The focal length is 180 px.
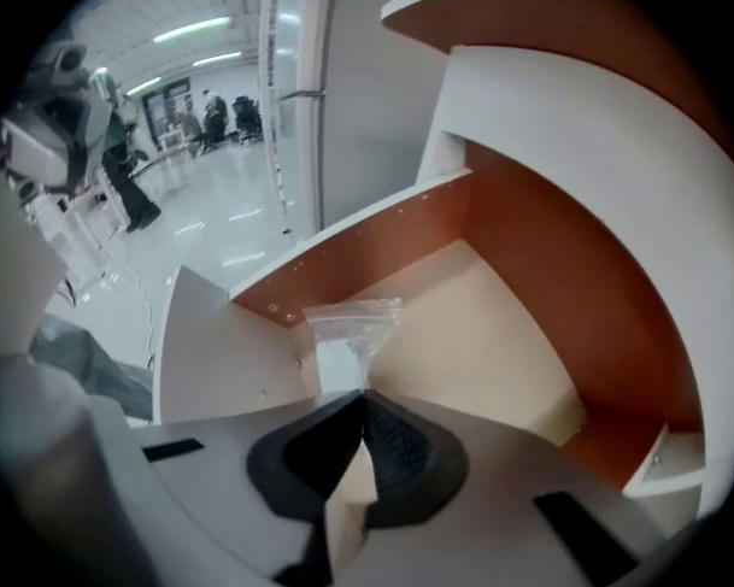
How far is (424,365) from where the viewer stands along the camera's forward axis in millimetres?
186

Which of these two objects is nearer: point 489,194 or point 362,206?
point 489,194

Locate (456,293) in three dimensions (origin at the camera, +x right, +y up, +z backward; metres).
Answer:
(0.108, 0.001, -0.209)

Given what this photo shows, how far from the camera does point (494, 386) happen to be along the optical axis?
158 millimetres

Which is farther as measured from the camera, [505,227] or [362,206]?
[362,206]

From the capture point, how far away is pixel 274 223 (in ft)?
3.22

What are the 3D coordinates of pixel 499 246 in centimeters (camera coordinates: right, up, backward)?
(14.2, 5.2, -17.0)

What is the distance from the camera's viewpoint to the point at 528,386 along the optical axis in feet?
0.48

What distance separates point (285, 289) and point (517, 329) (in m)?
0.26

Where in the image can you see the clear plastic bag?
(345, 322)

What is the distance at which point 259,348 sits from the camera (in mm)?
161

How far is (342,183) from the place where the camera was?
439 mm

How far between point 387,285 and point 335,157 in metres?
0.36

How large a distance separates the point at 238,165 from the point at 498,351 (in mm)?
2260

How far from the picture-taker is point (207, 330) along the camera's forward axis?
0.11 metres

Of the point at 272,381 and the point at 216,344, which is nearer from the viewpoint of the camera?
the point at 216,344

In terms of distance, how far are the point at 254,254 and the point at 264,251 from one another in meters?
0.06

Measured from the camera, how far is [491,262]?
196 mm
